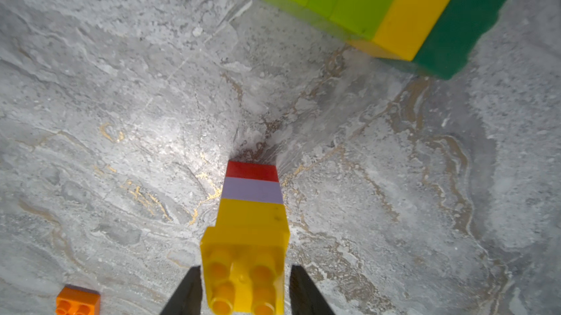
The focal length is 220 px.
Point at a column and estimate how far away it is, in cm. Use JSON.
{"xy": [251, 206], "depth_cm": 10.4}
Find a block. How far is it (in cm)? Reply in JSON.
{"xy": [387, 2], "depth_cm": 8.4}
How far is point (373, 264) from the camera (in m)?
0.179
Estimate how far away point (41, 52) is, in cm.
12.0
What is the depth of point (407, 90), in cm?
12.8
